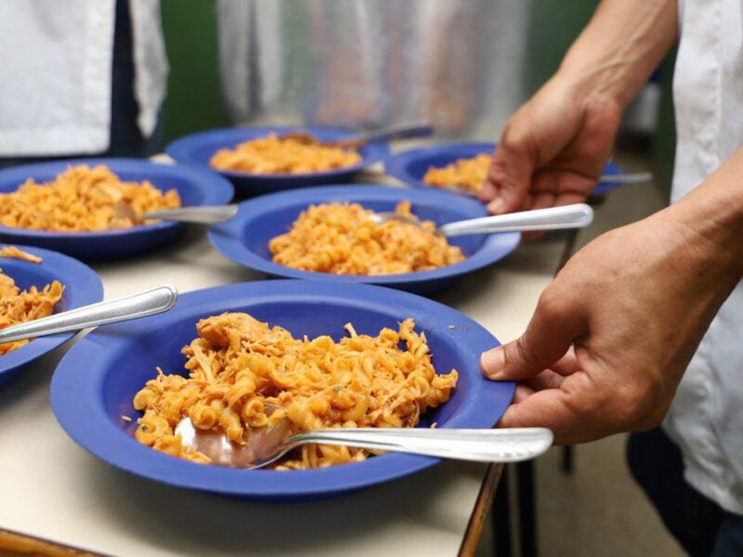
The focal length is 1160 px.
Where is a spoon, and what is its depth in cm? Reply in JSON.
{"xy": [367, 438], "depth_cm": 53.2}
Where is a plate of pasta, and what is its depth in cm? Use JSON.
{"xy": [285, 373], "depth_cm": 58.9}
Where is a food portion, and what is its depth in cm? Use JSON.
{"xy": [290, 385], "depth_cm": 58.1}
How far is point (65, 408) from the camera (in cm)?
53.3
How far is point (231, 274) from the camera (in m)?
0.784
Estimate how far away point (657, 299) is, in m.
0.564
